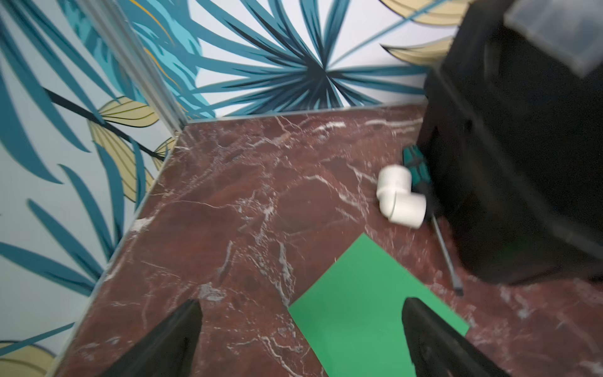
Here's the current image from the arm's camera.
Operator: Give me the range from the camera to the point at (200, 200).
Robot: 30.9 centimetres
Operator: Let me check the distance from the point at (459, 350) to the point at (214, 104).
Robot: 48.1 centimetres
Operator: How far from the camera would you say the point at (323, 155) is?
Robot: 33.0 centimetres
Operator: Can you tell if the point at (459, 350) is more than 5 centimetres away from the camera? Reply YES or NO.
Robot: YES
